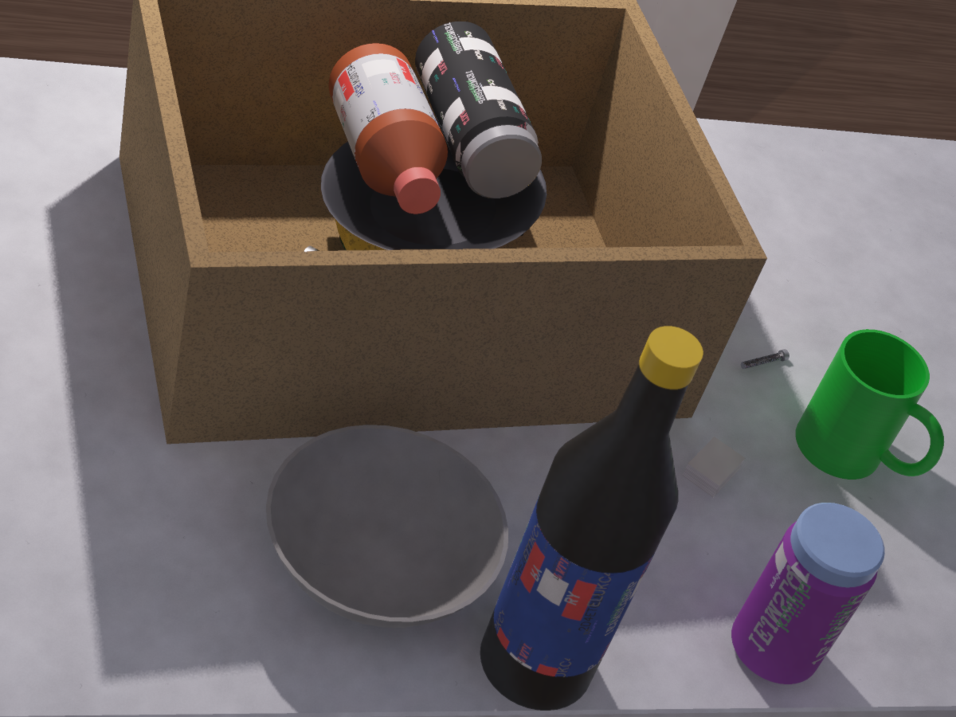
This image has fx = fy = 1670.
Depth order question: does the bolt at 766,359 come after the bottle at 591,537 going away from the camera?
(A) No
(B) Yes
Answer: (B)
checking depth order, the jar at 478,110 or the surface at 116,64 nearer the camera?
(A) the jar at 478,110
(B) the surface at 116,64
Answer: (A)
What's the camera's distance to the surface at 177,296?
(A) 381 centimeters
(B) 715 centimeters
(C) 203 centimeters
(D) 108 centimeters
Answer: (D)
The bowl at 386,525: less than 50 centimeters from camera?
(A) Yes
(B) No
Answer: (B)
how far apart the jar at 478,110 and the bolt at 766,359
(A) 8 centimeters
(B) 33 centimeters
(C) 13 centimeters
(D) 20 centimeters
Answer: (B)
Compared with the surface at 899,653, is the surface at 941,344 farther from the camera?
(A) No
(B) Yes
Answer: (B)
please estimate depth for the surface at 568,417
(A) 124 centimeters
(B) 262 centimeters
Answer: (A)
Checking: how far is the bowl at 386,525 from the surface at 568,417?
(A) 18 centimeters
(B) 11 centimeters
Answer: (A)
